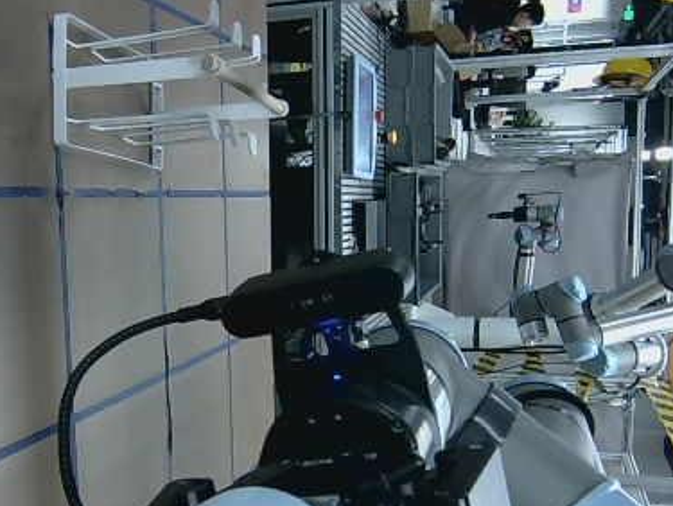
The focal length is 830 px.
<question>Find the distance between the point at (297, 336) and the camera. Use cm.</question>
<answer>36.7</answer>
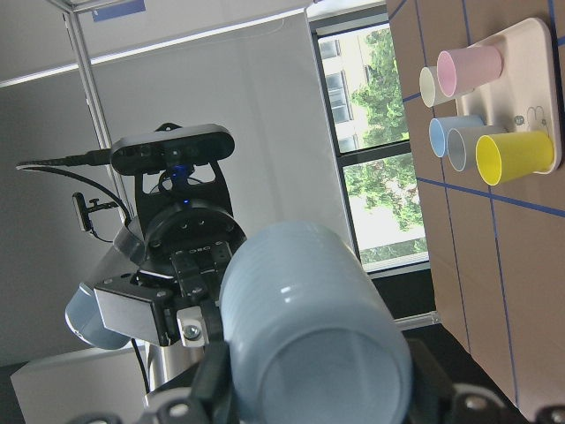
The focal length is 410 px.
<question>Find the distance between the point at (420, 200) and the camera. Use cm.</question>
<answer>131.9</answer>
